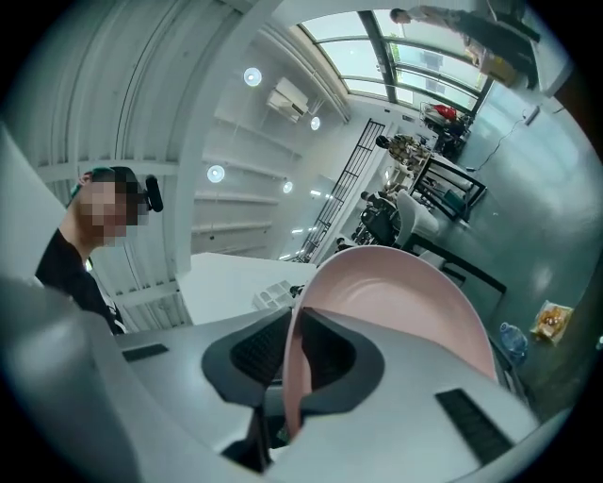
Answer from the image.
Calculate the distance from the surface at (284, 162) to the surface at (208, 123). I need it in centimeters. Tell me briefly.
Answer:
Approximately 467 cm.
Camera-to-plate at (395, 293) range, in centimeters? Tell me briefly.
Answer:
It's about 15 cm away.
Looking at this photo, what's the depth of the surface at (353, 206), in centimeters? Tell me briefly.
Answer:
I'd estimate 500 cm.
